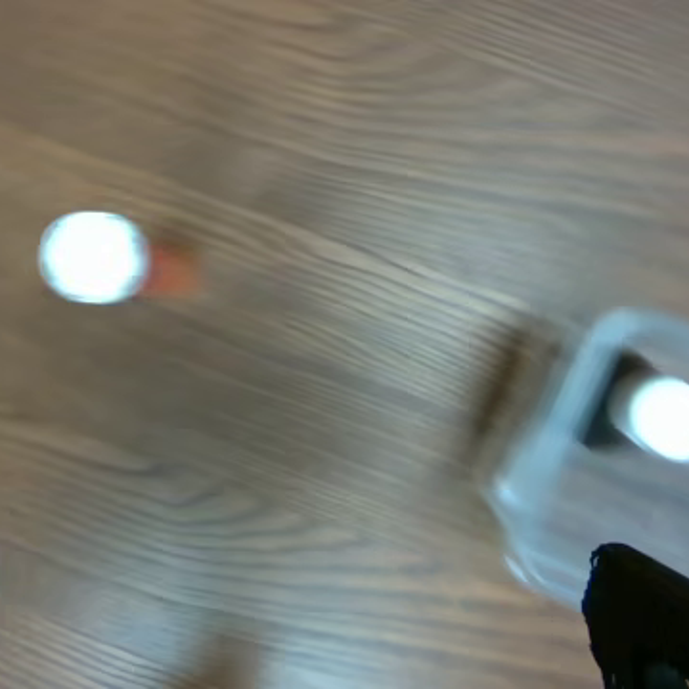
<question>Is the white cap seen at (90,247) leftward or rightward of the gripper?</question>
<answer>Easy: left.</answer>
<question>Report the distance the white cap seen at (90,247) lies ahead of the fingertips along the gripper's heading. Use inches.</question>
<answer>Estimated 6.1 in.</answer>
